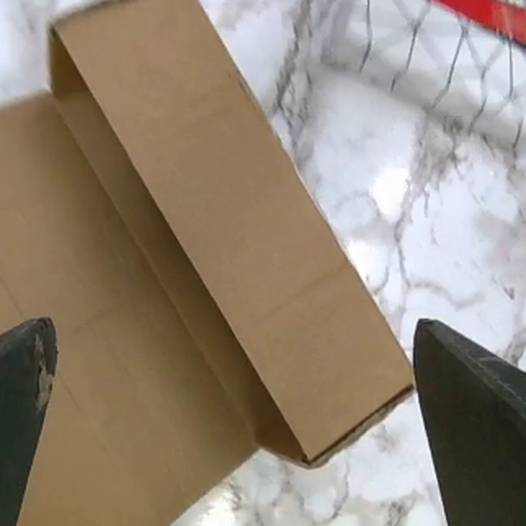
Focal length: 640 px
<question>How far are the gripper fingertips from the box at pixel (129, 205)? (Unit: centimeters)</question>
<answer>20.7 cm.</answer>
